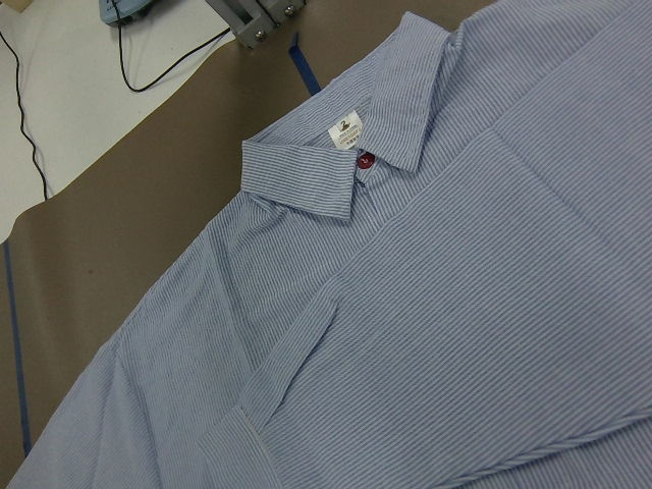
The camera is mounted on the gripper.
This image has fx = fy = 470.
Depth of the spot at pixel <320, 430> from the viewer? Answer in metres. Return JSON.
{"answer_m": 0.302}

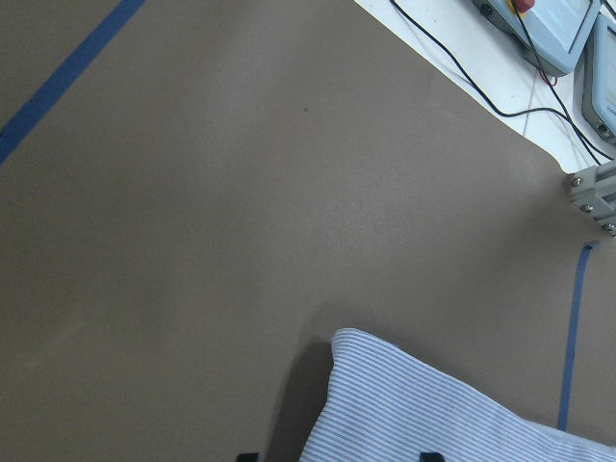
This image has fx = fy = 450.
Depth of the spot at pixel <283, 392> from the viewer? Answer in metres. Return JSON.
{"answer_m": 0.240}

